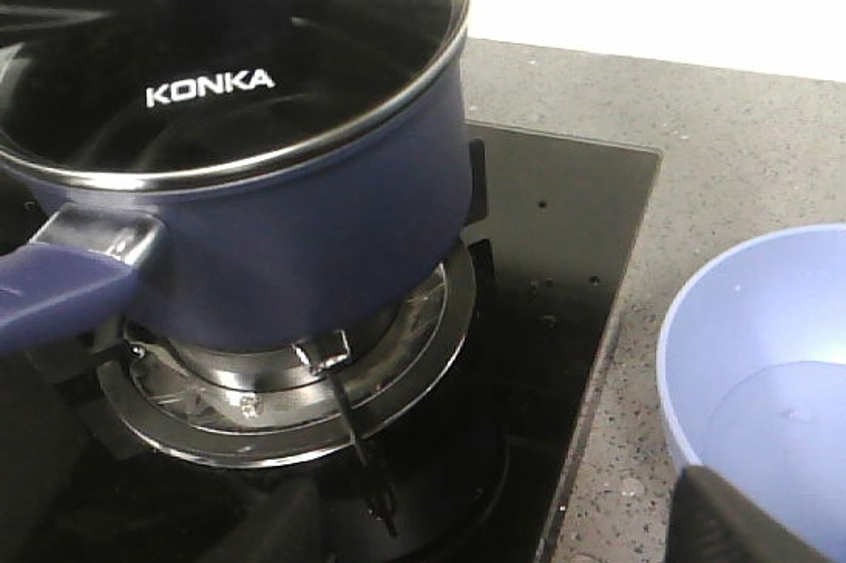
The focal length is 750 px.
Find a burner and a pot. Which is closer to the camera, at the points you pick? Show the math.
Burner: at (213, 407), depth ≈ 32.1 cm
Pot: at (241, 148), depth ≈ 20.8 cm
Comparison: 20.8 < 32.1
Closer: pot
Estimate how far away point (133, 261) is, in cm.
20.7
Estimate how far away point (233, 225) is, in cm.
21.9
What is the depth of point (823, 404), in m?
0.31
